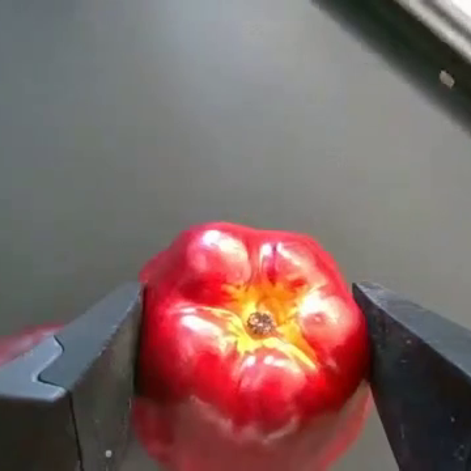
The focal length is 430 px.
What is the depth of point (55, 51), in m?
0.226
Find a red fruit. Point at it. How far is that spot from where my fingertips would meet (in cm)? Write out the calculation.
Where the fingertips would meet: pixel (261, 308), depth ≈ 10.9 cm
Red fruit: pixel (251, 404), depth ≈ 7.9 cm
Forward = object depth − fingertip depth = 7.9 − 10.9 = -3.0 cm
Right of the fingertips ≈ -0.5 cm
Down from the fingertips ≈ 1.3 cm
Distance = √(forward² + right² + down²) = √((-3.0)² + (-0.5)² + 1.3²) = 3.3 cm
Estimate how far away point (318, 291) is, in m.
0.095
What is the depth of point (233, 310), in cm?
9.3
